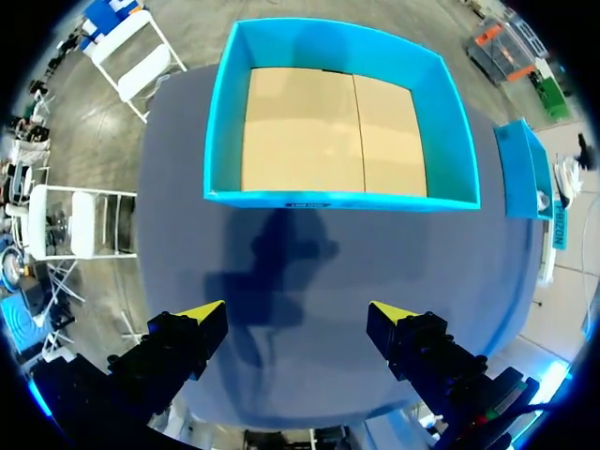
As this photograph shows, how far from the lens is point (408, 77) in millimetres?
279

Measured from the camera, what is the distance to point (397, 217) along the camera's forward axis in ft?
1.113

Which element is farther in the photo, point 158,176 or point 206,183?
point 158,176

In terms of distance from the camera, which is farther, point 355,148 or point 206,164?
point 355,148

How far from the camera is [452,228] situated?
351mm

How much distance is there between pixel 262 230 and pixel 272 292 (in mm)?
111

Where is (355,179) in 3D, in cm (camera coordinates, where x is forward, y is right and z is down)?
(32.7, 10.0, -8.7)

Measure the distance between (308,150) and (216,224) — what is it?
0.665 feet

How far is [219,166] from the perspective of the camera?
0.202 metres

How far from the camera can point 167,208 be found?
12.29 inches

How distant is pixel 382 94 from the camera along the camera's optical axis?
12.51 inches

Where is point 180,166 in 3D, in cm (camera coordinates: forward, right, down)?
(31.0, -22.0, -11.8)

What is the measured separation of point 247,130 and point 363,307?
0.388 m

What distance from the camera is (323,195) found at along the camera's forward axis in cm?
18.7

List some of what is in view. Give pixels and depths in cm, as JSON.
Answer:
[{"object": "table", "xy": [328, 280], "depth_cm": 33.8}]

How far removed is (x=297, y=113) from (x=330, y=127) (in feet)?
0.210

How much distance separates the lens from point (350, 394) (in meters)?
0.362
